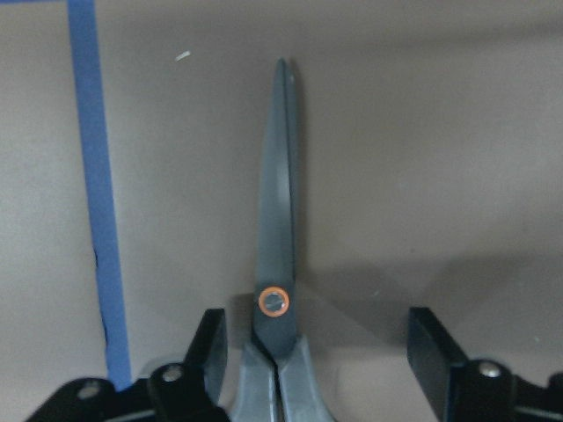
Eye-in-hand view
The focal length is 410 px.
1. Please report the distance between the lens and pixel (44,147). In centimetres, please.
15.3 cm
2. Give the pixel coordinates of the scissors.
(280,201)
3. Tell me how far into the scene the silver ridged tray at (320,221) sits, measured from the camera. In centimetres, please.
not found
4. how far apart pixel (289,238) and pixel (276,375)
In centimetres, please.
5.3 cm
